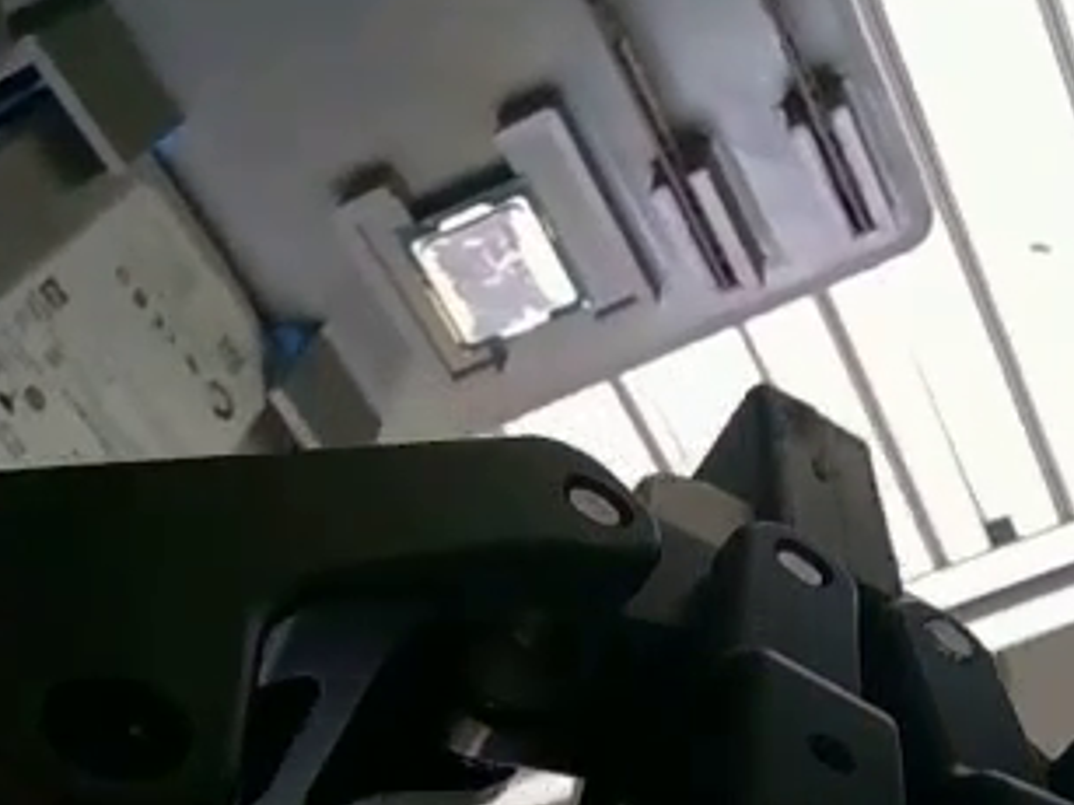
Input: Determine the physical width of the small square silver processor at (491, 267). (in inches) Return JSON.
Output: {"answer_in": 1.4}
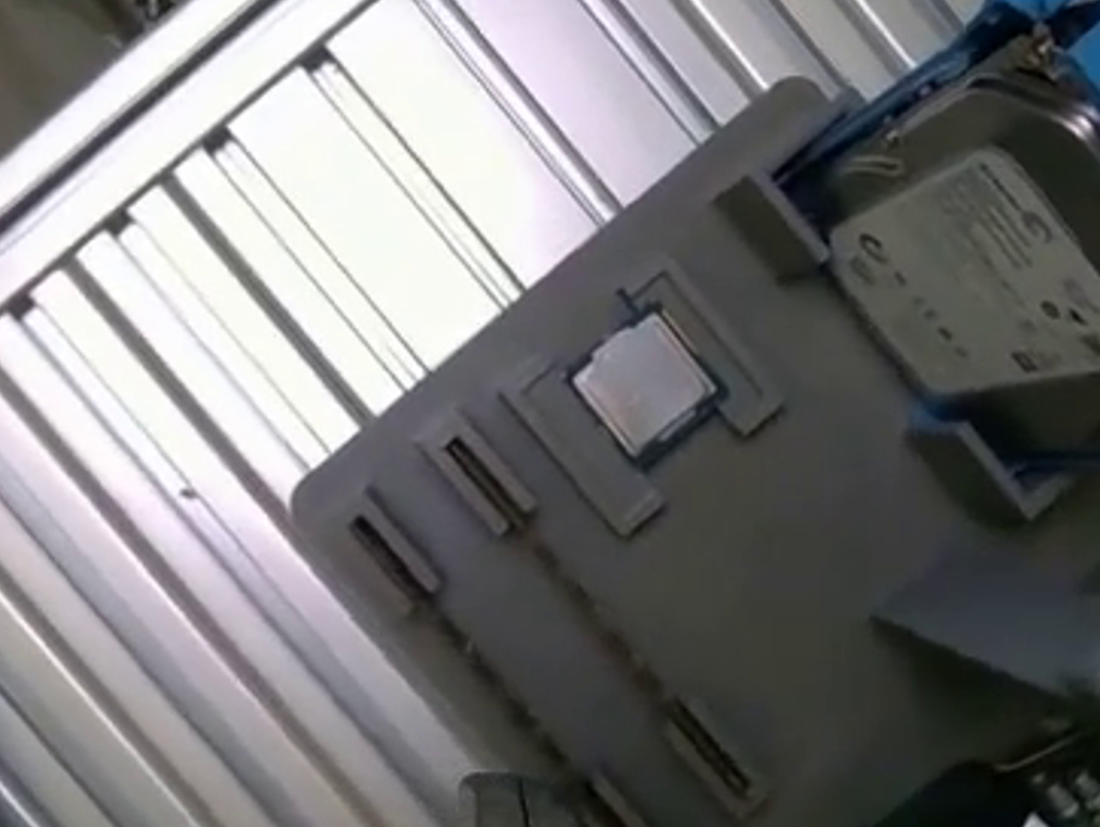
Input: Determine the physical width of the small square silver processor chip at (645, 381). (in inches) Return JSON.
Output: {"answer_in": 1.3}
